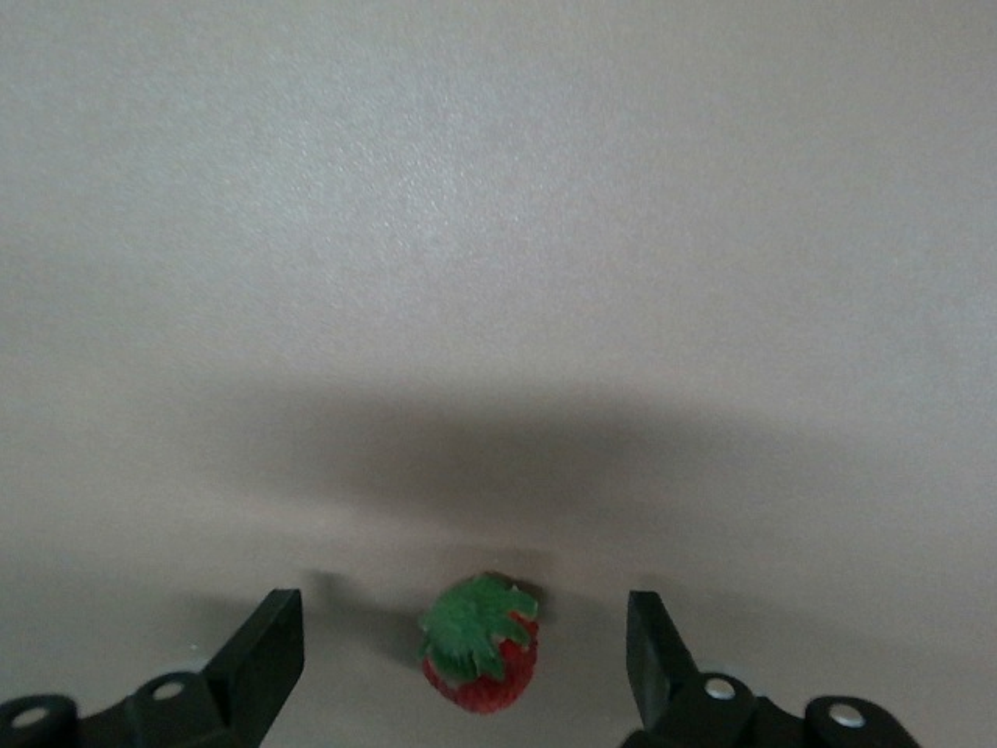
> What's the horizontal offset of the strawberry from the tool tip in this view? Use a full sentence.
The left/right displacement of the strawberry relative to the tool tip is 4 mm to the right.
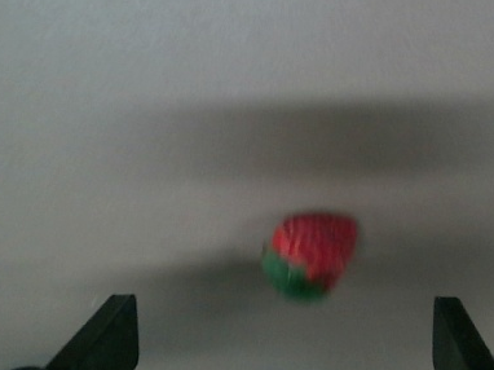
> What's the horizontal offset of the strawberry from the tool tip in this view? Use a full sentence.
The left/right displacement of the strawberry relative to the tool tip is 6 mm to the right.
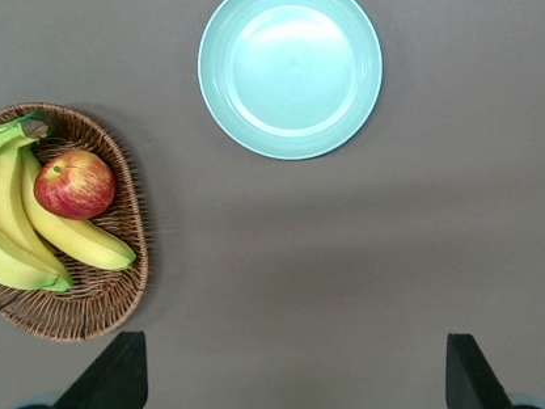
> What's the horizontal offset of the plate at (290,54) from the tool tip in this view? Use a full sentence.
The left/right displacement of the plate at (290,54) relative to the tool tip is 35 mm to the left.
